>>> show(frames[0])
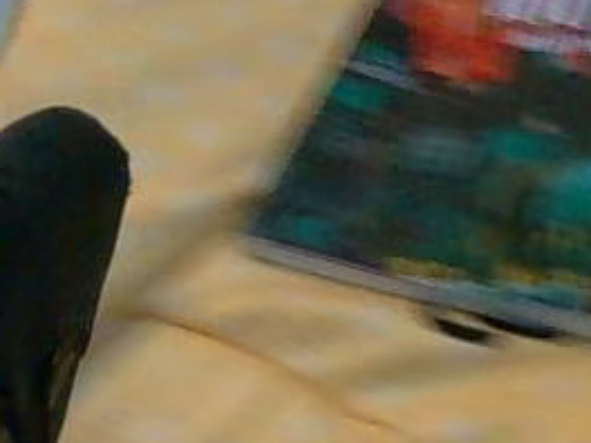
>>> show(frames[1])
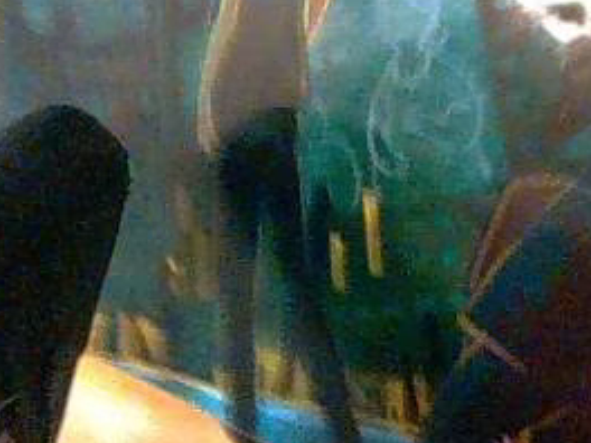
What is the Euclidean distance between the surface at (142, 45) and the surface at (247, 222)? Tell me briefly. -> That's roughly 2.9 cm.
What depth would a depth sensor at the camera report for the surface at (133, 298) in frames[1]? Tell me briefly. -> The depth is 12.7 cm.
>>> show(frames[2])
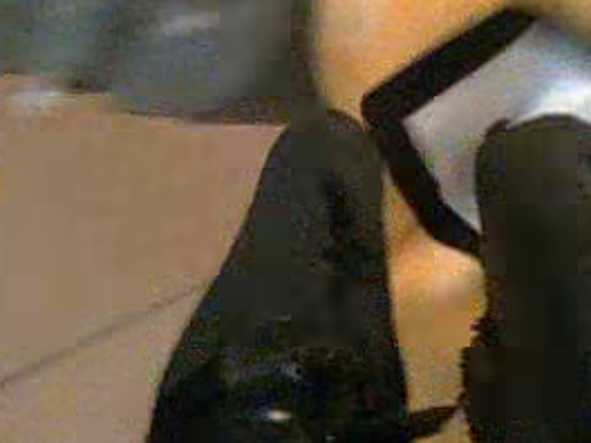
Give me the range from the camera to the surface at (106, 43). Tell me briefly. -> Maybe 24.9 cm.
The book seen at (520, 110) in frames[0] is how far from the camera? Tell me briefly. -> Roughly 31.8 cm.
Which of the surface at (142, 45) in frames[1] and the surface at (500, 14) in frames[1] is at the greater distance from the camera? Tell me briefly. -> The surface at (142, 45) in frames[1] sits farther back.
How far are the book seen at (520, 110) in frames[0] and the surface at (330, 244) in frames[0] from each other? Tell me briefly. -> My estimate is 8.3 cm.
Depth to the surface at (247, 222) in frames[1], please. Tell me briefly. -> It's about 11.2 cm away.
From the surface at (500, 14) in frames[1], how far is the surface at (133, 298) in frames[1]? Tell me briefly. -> About 6.8 cm.
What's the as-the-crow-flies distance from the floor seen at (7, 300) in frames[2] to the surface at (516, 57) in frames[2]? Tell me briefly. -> Around 85.4 cm, point to point.
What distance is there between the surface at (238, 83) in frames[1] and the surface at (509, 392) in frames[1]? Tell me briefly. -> Roughly 4.7 cm.
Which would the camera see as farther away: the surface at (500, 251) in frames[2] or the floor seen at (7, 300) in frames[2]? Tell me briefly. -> My answer is the floor seen at (7, 300) in frames[2].
